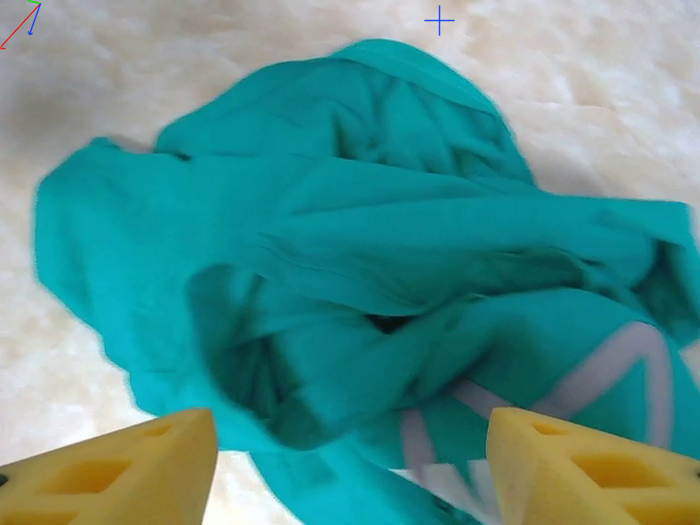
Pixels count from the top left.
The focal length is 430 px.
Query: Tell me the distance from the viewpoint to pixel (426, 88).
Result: About 28.5 cm from the camera.
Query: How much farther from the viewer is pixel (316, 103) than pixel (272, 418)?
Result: 7.5 cm.
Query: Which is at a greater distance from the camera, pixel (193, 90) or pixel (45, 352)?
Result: The more distant is pixel (193, 90).
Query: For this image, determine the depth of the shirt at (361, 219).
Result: The shirt at (361, 219) sits about 21.2 cm away.
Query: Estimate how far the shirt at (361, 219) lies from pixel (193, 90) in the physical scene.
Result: Just about 17.1 cm.
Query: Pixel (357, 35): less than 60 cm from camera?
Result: yes
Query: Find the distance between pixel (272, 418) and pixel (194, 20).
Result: Around 28.3 cm.
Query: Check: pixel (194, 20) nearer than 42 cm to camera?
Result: yes
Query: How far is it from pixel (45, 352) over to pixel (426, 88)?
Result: Roughly 28.2 cm.
